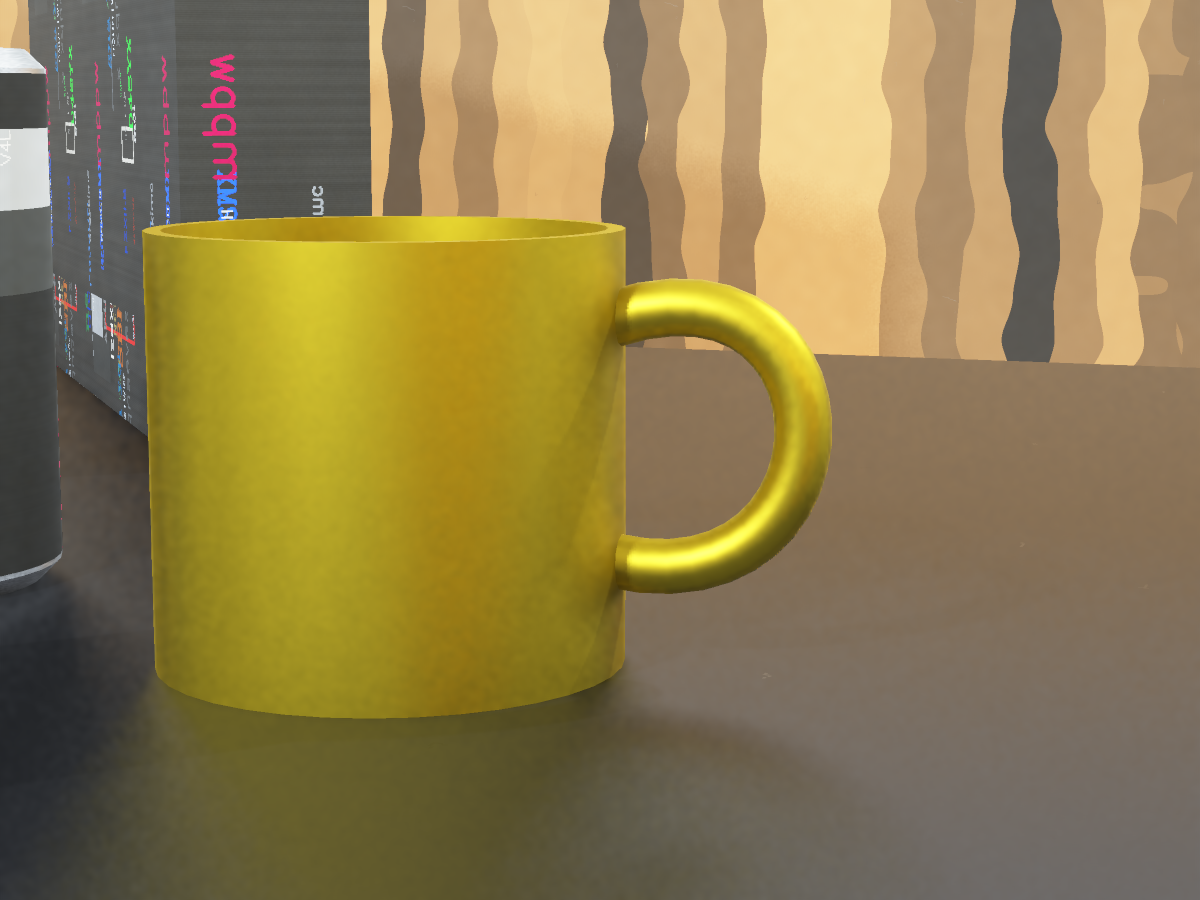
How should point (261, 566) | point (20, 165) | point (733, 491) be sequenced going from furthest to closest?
point (733, 491) → point (20, 165) → point (261, 566)

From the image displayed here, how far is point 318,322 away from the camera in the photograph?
37.5 cm

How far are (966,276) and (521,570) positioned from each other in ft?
2.89

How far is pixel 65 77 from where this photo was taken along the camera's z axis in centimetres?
81.7

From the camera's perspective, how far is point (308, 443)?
0.38 metres

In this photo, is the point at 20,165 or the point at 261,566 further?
the point at 20,165

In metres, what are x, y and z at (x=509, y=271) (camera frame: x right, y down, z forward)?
(-0.015, -0.029, 0.380)

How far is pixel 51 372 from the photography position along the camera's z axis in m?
0.49

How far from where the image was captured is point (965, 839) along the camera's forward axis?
0.32 metres

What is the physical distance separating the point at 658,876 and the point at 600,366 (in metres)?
0.12

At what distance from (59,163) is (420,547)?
1.656 ft

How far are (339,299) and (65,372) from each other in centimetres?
51.2

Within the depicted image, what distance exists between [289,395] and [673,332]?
0.227 ft

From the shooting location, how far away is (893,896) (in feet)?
0.98

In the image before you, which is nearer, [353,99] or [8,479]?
[8,479]

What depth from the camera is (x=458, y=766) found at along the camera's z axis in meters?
0.36

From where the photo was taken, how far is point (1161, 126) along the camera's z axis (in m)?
1.19

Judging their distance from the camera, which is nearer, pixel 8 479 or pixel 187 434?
pixel 187 434

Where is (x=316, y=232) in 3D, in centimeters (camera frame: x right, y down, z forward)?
(-5.4, -4.2, 44.9)

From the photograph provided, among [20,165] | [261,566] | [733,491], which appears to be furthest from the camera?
[733,491]

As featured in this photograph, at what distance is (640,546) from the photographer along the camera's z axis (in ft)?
1.35

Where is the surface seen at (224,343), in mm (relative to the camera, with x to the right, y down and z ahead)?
(-61, -17, 382)

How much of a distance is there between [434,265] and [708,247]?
0.92 meters
